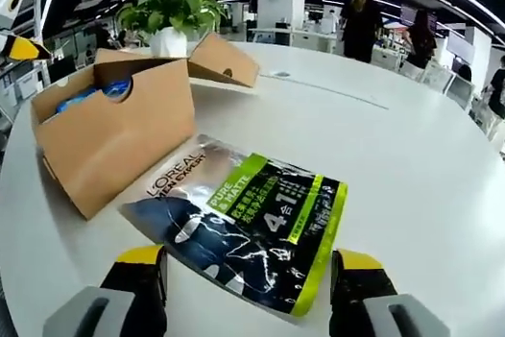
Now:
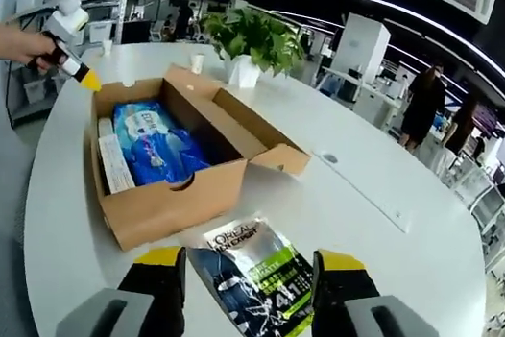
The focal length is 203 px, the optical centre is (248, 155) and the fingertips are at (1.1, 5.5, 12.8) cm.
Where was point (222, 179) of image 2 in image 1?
[165, 85]
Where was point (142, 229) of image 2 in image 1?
[97, 168]
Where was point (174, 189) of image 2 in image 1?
[114, 102]
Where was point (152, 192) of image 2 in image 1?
[90, 108]
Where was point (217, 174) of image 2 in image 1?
[157, 78]
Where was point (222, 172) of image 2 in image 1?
[162, 75]
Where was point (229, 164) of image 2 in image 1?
[167, 65]
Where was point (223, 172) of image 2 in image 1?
[163, 75]
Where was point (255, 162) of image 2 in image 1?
[196, 62]
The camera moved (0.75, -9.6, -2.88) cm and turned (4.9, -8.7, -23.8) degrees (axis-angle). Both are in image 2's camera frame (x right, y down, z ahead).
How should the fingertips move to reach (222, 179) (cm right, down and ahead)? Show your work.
Match in image 1: (165, 85)
Lens distortion: too large to triangulate
Depth by eye ≈ 21.0 cm
Right of the camera = (x - centre x) * depth / focal length = (222 - 248) * 21.0 / 203 = -2.7 cm
Down from the camera = (y - centre y) * depth / focal length = (179 - 155) * 21.0 / 203 = 2.5 cm
From the fingertips = (right, down, depth) - fingertips = (-2.7, 2.5, 21.0) - (1.1, 5.5, 12.8) = (-3.8, -3.0, 8.2) cm
Would closing now pinch that exact spot? no
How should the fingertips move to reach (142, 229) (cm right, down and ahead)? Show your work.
Match in image 1: (97, 168)
Lens distortion: too large to triangulate
Depth by eye ≈ 17.5 cm
Right of the camera ≈ -10.7 cm
Down from the camera ≈ 7.5 cm
From the fingertips = (right, down, depth) - fingertips = (-10.7, 7.5, 17.5) - (1.1, 5.5, 12.8) = (-11.8, 2.0, 4.7) cm
Would closing now pinch that exact spot? no
